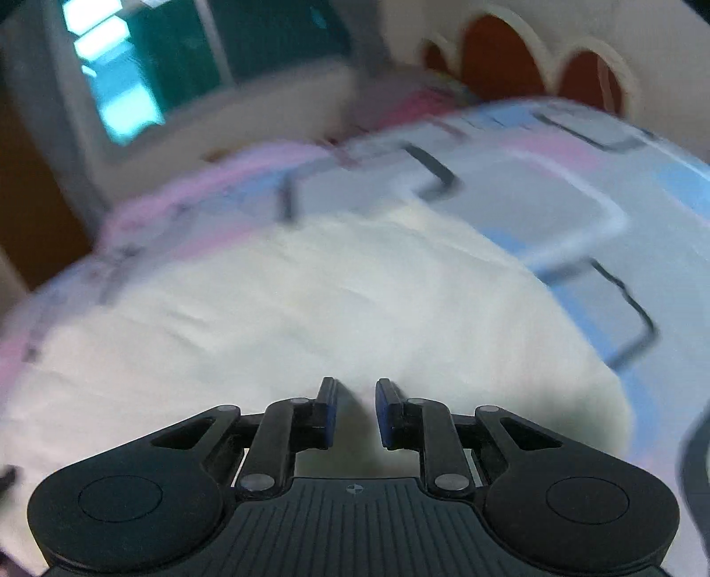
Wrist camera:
Give me the depth of point x=604, y=316. [cm] Use a full sentence. -> The z-distance from the camera to point x=604, y=316 is 22.4 cm.
Can you tell how far the sheet near x=555, y=200 is from the camera (cm)? Use a full sentence. Don't guess: give 'can't see it' if it isn't shown. -> The estimated depth of the sheet near x=555, y=200 from the camera is 35.5 cm.
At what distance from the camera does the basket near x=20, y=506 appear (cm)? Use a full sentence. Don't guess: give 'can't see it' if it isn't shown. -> can't see it
Can you tell how far point x=270, y=135 is from the camera (cm)? Use a full sentence. -> The scene depth at point x=270, y=135 is 167.9 cm.
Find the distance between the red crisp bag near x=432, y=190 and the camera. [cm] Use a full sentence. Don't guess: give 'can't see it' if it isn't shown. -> can't see it
